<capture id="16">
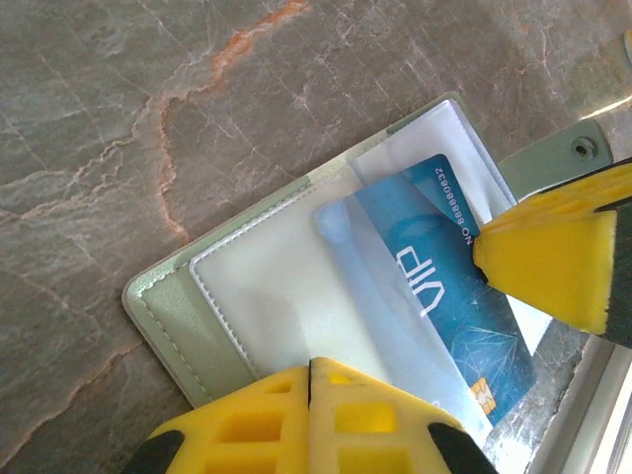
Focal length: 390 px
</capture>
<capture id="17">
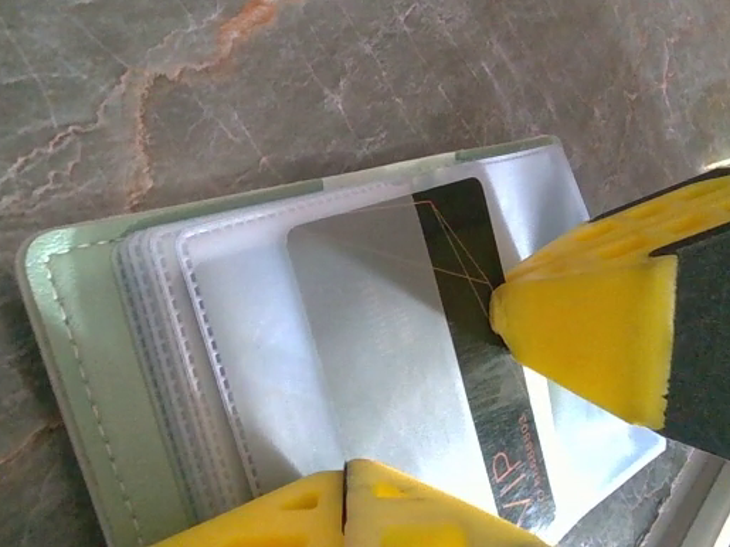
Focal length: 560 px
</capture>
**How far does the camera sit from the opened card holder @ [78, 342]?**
7.7cm

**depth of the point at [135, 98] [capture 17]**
9.8cm

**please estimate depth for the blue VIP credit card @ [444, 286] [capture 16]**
12.1cm

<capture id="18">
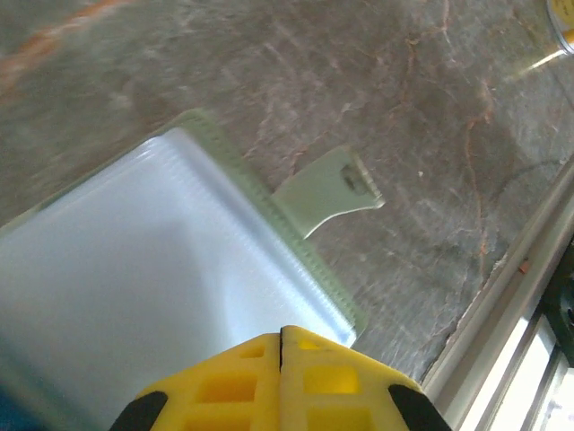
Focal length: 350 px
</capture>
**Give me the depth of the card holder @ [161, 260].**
10.1cm

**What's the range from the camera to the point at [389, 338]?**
15.3cm

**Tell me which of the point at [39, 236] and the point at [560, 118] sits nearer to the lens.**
the point at [39, 236]

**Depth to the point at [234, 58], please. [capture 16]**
11.5cm

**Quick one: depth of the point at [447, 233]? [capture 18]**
19.1cm

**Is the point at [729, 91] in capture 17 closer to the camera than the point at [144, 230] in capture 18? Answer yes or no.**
no

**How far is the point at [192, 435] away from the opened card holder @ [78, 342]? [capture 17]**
2.1cm

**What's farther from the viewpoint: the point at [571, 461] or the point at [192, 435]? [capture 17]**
the point at [571, 461]

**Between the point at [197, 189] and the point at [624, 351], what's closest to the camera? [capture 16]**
the point at [197, 189]

